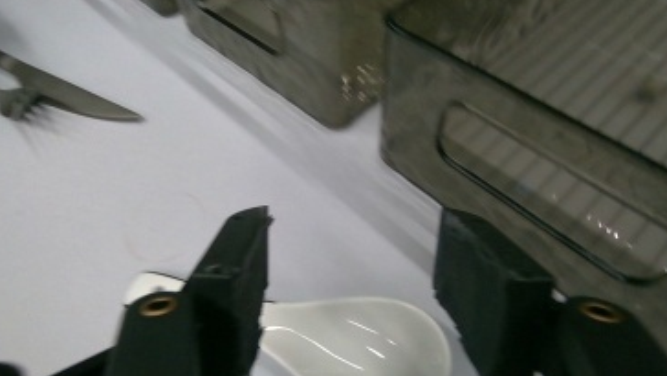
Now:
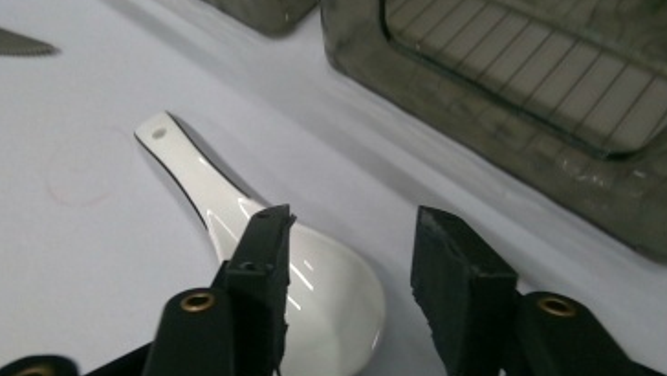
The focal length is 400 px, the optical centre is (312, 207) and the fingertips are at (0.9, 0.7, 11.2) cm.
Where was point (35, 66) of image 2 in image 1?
[123, 132]
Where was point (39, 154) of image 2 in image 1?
[121, 211]
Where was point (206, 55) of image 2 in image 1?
[273, 138]
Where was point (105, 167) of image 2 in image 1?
[180, 230]
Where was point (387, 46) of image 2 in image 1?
[435, 153]
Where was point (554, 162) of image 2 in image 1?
[575, 270]
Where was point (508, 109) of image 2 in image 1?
[532, 221]
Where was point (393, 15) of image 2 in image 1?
[452, 131]
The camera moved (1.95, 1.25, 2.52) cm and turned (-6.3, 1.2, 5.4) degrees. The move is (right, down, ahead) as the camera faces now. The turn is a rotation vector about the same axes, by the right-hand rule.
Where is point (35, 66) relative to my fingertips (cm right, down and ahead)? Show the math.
Match in image 1: (123, 132)
Lens distortion: small
Without the rotation = (123, 132) rotated by (6.3, -1.2, -5.4) degrees = (99, 104)
Parallax in x = 99 - 35 = 64 px
Pixels from centre = 99 - 312 = -213 px
Depth = (focal length * move right - pixels from centre * move ahead) / parallax = (400 * 1.95 - (-213) * 2.52) / 64 = (780 - (-536.76)) / 64 = 1316.76 / 64 = 20.6 cm
Right of the camera = (x - centre x) * depth / focal length = (35 - 312) * 20.6 / 400 = -14.3 cm
Down from the camera = (y - centre y) * depth / focal length = (66 - 207) * 20.6 / 400 = -7.3 cm
From the fingertips = (right, down, depth) - fingertips = (-14.3, -7.3, 20.6) - (0.9, 0.7, 11.2) = (-15.2, -8.0, 9.4) cm
Would closing now pinch that exact spot? no
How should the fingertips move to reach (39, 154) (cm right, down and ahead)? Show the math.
Match in image 1: (121, 211)
Lens distortion: small
Without the rotation = (121, 211) rotated by (6.3, -1.2, -5.4) degrees = (109, 185)
Parallax in x = 109 - 39 = 70 px
Pixels from centre = 109 - 312 = -203 px
Depth = (focal length * move right - pixels from centre * move ahead) / parallax = (400 * 1.95 - (-203) * 2.52) / 70 = (780 - (-511.56)) / 70 = 1291.56 / 70 = 18.5 cm
Right of the camera = (x - centre x) * depth / focal length = (39 - 312) * 18.5 / 400 = -12.6 cm
Down from the camera = (y - centre y) * depth / focal length = (154 - 207) * 18.5 / 400 = -2.5 cm
From the fingertips = (right, down, depth) - fingertips = (-12.6, -2.5, 18.5) - (0.9, 0.7, 11.2) = (-13.5, -3.2, 7.3) cm
Would closing now pinch that exact spot? no
